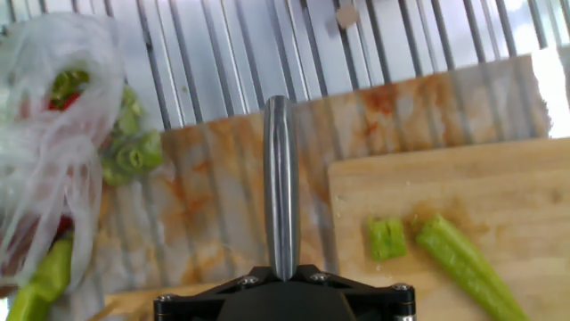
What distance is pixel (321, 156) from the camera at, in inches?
Roughly 19.7 in from the viewpoint.
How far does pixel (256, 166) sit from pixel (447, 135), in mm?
Straight line: 241 mm.
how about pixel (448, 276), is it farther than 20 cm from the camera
Yep.
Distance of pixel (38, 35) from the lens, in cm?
That's 42.9 cm.
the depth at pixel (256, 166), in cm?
49.9 cm or so.
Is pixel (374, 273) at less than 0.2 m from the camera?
Nope.
